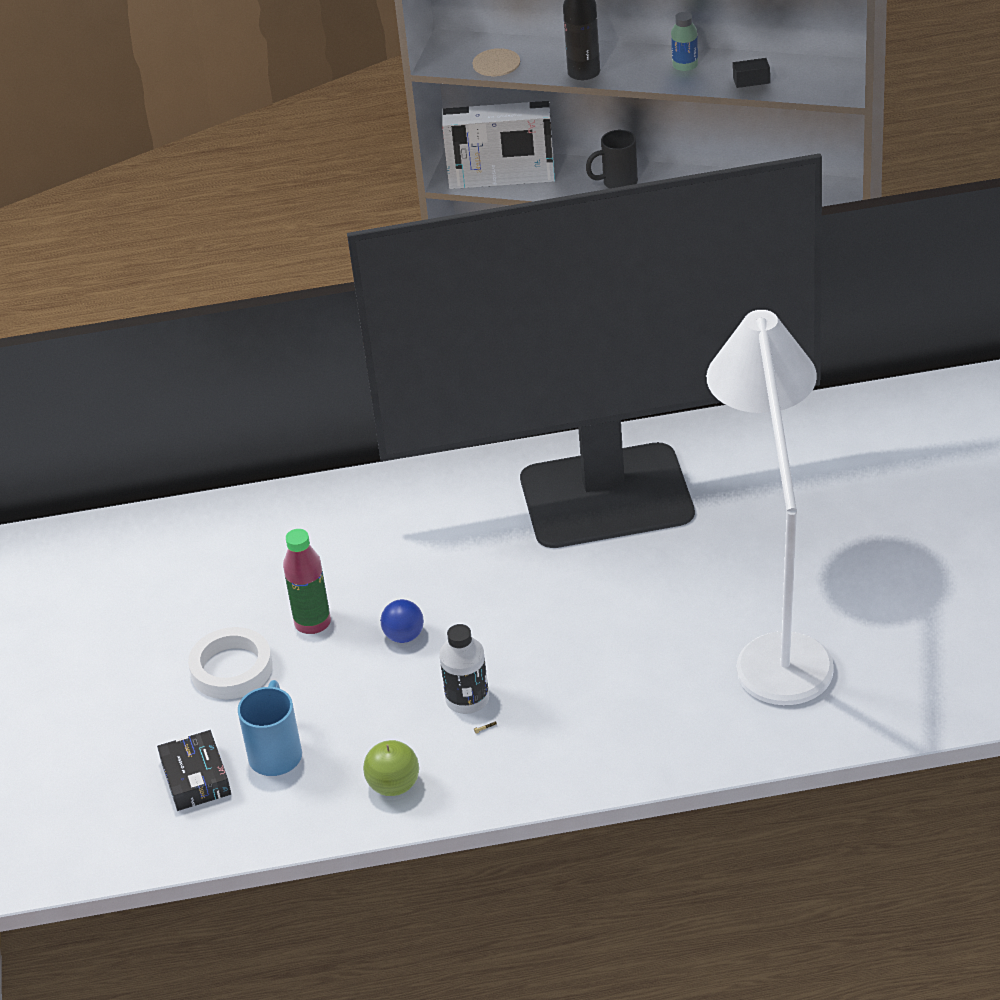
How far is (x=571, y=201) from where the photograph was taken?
3.097m

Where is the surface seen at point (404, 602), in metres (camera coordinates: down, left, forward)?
(0.133, 0.124, 3.237)

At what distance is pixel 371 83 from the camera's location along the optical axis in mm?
5570

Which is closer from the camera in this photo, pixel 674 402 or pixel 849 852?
pixel 674 402

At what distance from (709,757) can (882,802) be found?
3.047 feet

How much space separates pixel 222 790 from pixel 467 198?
193.4 cm

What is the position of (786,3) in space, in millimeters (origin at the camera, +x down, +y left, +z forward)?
(-889, -513, 4475)

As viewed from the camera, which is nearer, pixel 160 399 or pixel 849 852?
pixel 160 399

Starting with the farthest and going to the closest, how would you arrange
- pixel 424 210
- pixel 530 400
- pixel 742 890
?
pixel 424 210 → pixel 742 890 → pixel 530 400

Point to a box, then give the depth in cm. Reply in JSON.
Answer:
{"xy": [194, 770], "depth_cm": 308.4}

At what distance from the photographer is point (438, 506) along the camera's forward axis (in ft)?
11.325

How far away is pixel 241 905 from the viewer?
3.871 m

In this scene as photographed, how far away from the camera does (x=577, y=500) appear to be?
3423 mm

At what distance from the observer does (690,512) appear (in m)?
3.388

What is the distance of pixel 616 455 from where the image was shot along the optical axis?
3400mm

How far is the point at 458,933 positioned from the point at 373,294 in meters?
1.133

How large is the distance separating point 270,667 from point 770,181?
0.891 metres

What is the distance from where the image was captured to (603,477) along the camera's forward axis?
342.2 cm
